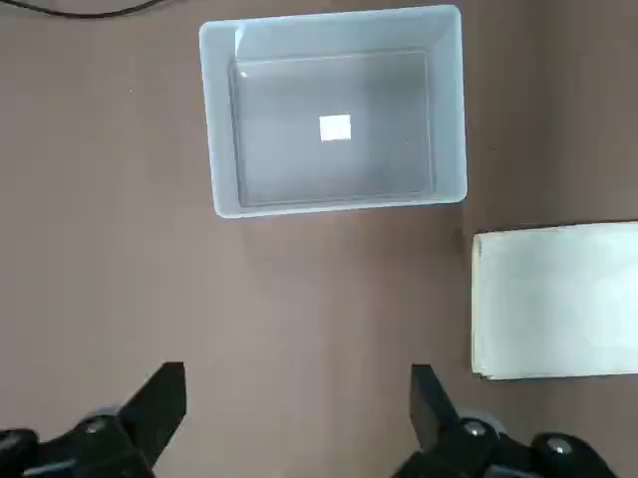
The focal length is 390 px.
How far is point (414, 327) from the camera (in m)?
0.608
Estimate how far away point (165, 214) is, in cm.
59.0
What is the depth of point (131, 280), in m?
0.600
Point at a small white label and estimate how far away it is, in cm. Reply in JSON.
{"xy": [333, 126], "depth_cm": 57.9}
